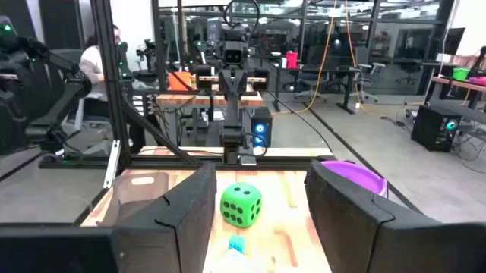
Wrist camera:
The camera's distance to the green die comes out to 56 centimeters.
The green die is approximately 10 centimeters in width.
